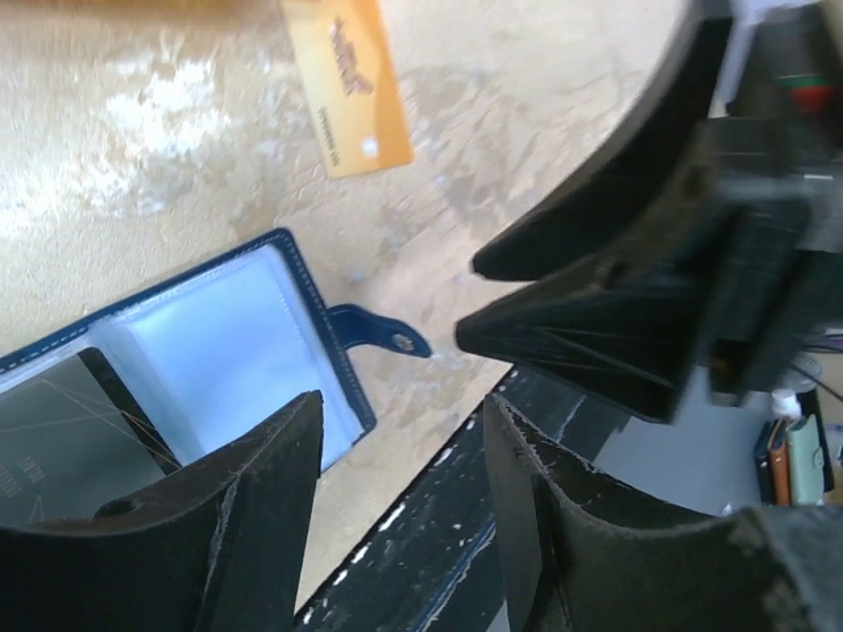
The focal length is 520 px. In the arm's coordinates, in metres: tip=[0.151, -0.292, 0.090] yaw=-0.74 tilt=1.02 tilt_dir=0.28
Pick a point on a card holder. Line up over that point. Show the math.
Card holder: at (217, 345)
Where the gripper would land: (283, 376)
Gap right in the image ≈ -0.026 m
Gap up in the image ≈ 0.014 m
Image right, in the arm's axes = (cos(yaw), sin(yaw)) = (cos(-0.74), sin(-0.74)) = (0.738, -0.674)
Image up, in the arm's axes = (-sin(yaw), cos(yaw)) = (0.674, 0.738)
Move = gap right × image right + gap up × image up = -0.026 × (0.738, -0.674) + 0.014 × (0.674, 0.738) = (-0.010, 0.028) m
New position = tip + move = (0.151, -0.292) + (-0.010, 0.028) = (0.141, -0.264) m
Length of the move = √((-0.010)² + 0.028²) = 0.030 m
Lined up to begin with (within 0.02 m)? 0.030 ≥ 0.02, so no
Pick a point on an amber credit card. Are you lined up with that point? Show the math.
Amber credit card: at (337, 36)
Where the gripper would land: (283, 376)
Gap right in the image ≈ 0.032 m
Gap up in the image ≈ 0.151 m
Image right, in the arm's axes = (cos(yaw), sin(yaw)) = (cos(-0.74), sin(-0.74)) = (0.738, -0.674)
Image up, in the arm's axes = (-sin(yaw), cos(yaw)) = (0.674, 0.738)
Move = gap right × image right + gap up × image up = 0.032 × (0.738, -0.674) + 0.151 × (0.674, 0.738) = (0.125, 0.090) m
New position = tip + move = (0.151, -0.292) + (0.125, 0.090) = (0.276, -0.202) m
Length of the move = √(0.125² + 0.090²) = 0.154 m
Lined up (within 0.02 m)? 0.154 ≥ 0.02, so no
